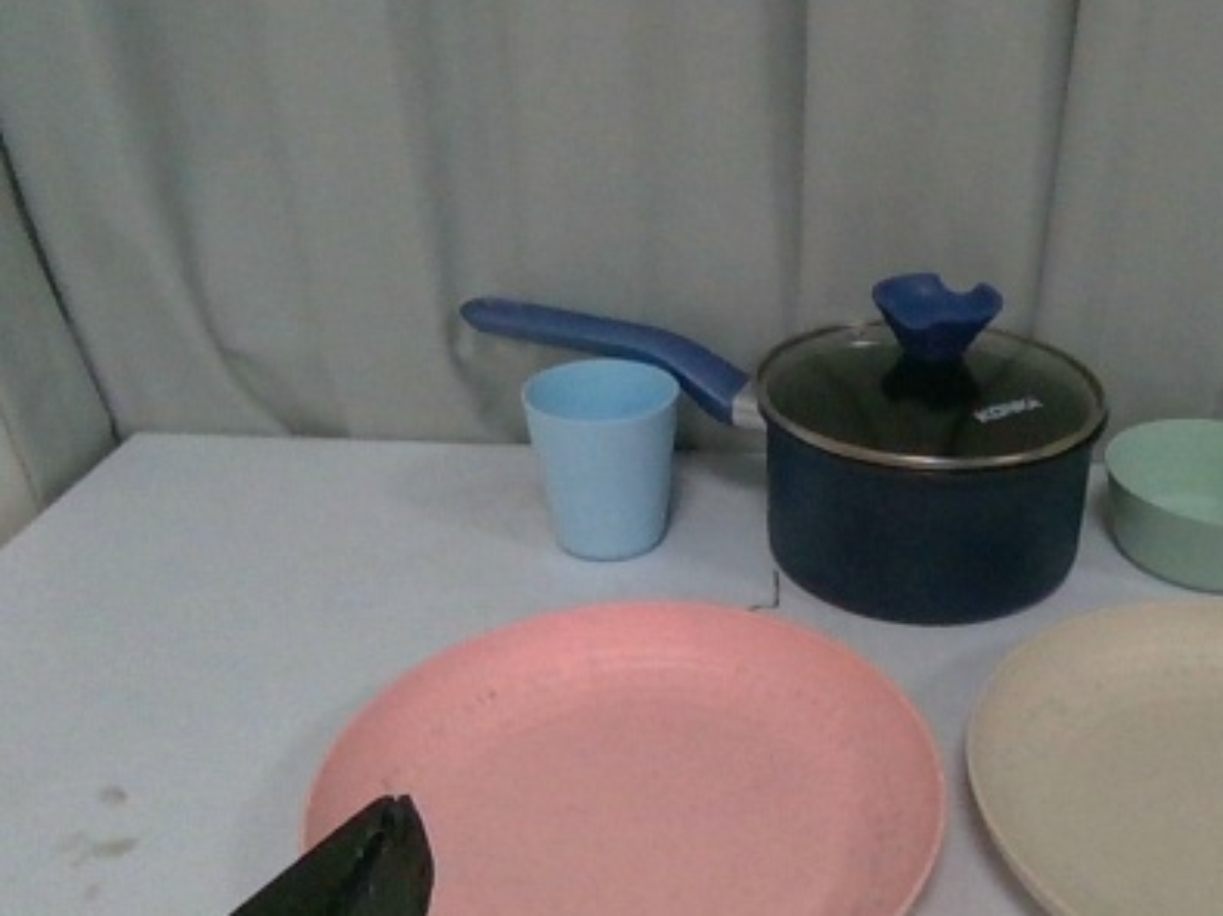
Width of the pale blue cup please.
a) 11.8 cm
b) 6.4 cm
-> b)
Actual length of the pale blue cup, please.
a) 5.7 cm
b) 10.1 cm
c) 3.2 cm
-> b)
Identify the one closer to the camera: the beige plate seen at <1218, 787> or the pale blue cup.
a) the pale blue cup
b) the beige plate
-> b)
Need depth of the pink plate seen at <681, 802> from the camera.
a) 31.3 cm
b) 46.9 cm
-> b)
